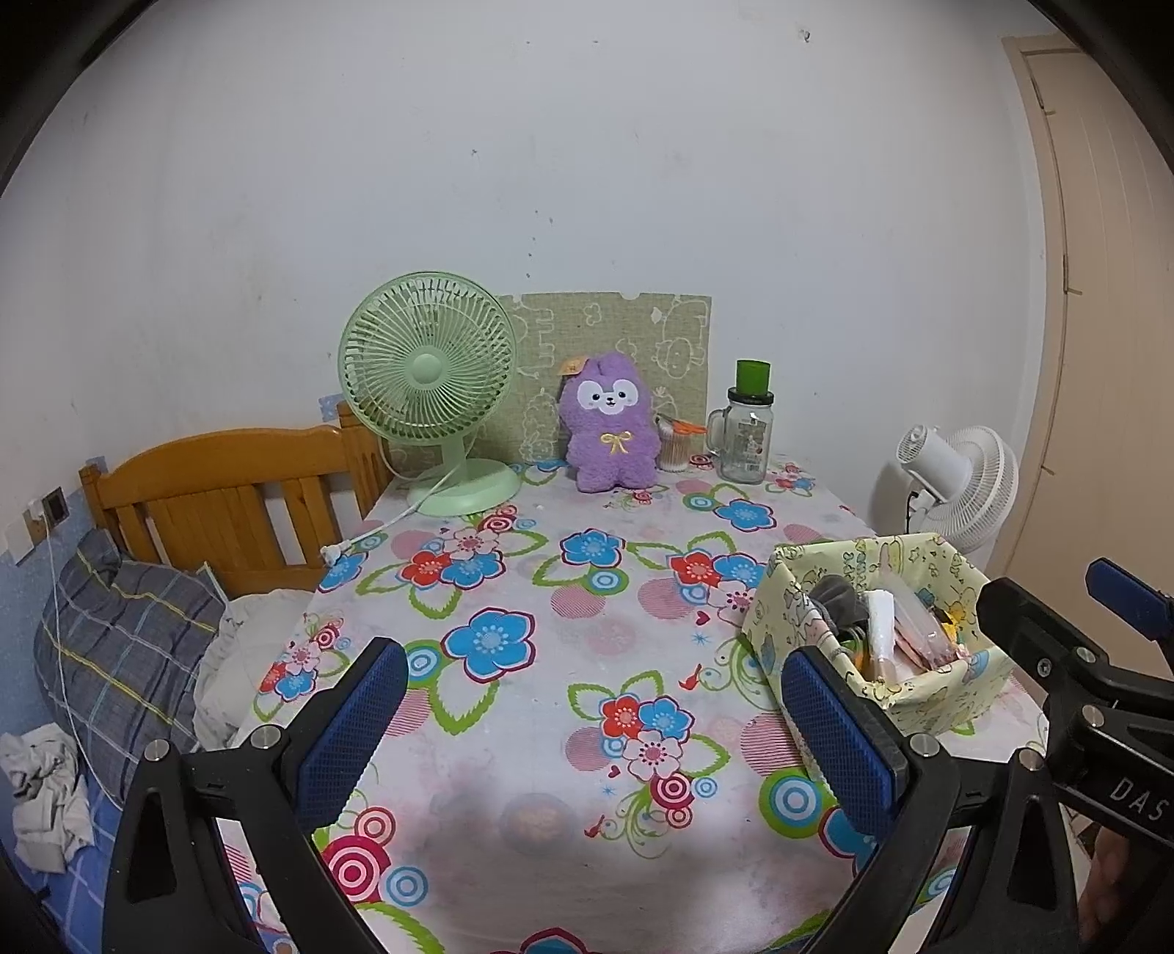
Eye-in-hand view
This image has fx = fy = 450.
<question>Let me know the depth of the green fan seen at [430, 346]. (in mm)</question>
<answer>462</answer>
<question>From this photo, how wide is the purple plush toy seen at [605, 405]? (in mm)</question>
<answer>124</answer>
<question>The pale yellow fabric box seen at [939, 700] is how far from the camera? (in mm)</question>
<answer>203</answer>
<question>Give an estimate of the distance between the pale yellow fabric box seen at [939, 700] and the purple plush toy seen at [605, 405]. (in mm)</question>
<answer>560</answer>
